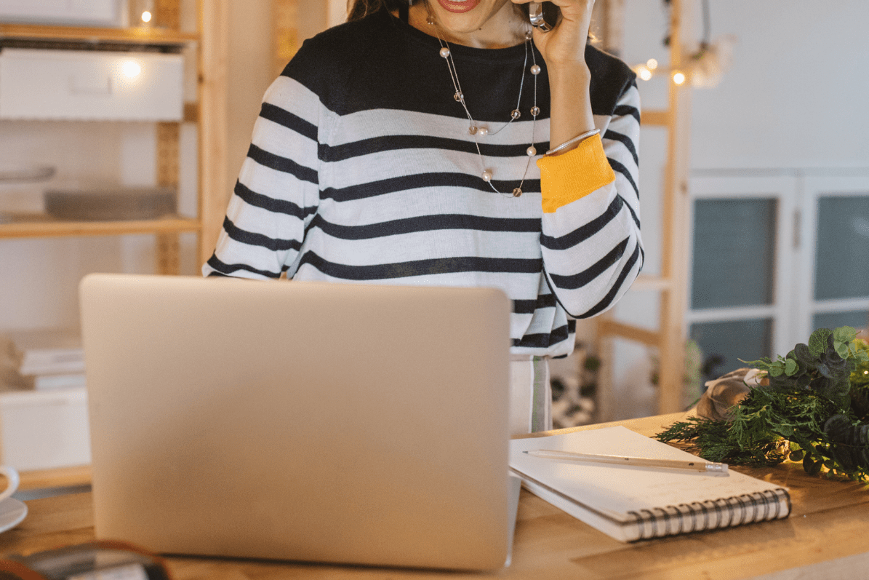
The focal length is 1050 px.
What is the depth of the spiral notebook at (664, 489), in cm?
96.1
